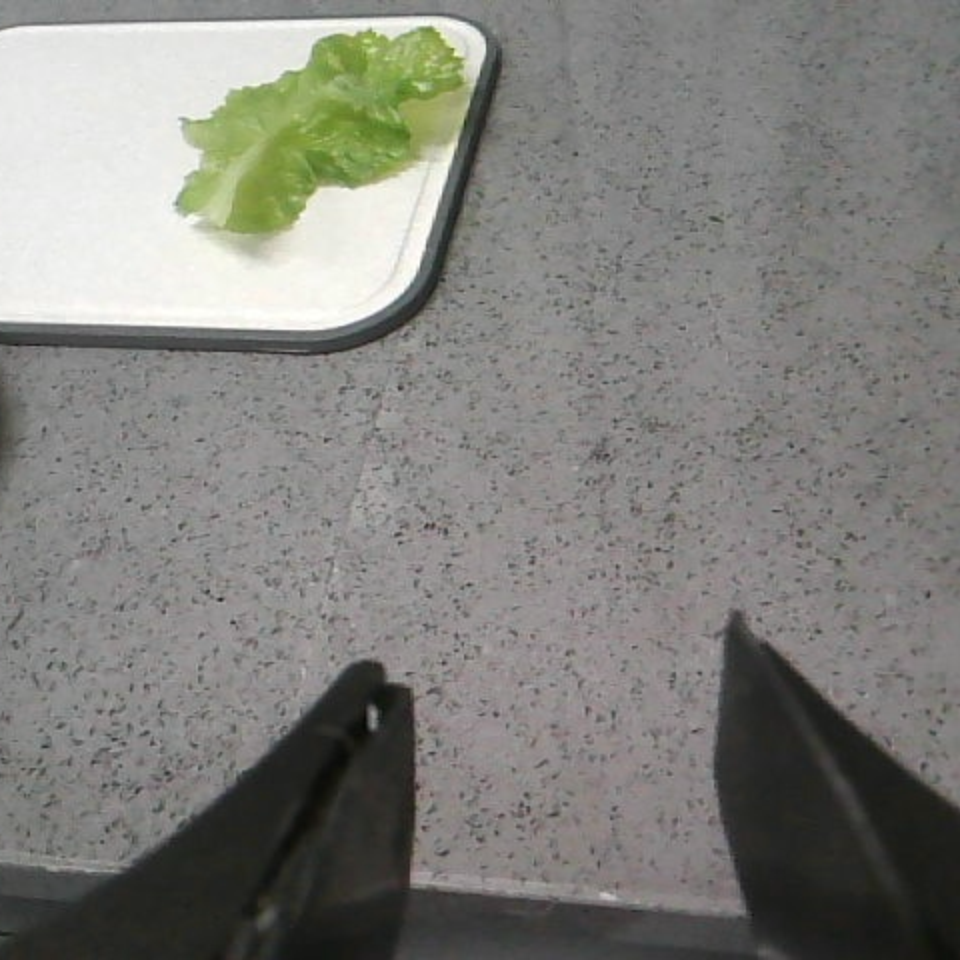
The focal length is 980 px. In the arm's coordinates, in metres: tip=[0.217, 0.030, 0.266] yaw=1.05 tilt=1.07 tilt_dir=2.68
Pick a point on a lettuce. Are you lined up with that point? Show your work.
Lettuce: at (295, 135)
Spot straight below the gripper: below the image
Error right in the image ≈ -0.127 m
Error up in the image ≈ 0.349 m
Image right, in the arm's axes = (cos(yaw), sin(yaw)) = (cos(1.05), sin(1.05)) = (0.498, 0.867)
Image up, in the arm's axes = (-sin(yaw), cos(yaw)) = (-0.867, 0.498)
Move = error right · image right + error up · image up = -0.127 · (0.498, 0.867) + 0.349 · (-0.867, 0.498) = (-0.366, 0.064) m
New position = tip + move = (0.217, 0.030) + (-0.366, 0.064) = (-0.149, 0.094) m
Length of the move = √((-0.366)² + 0.064²) = 0.372 m
Lined up (within 0.02 m)? 0.372 ≥ 0.02, so no
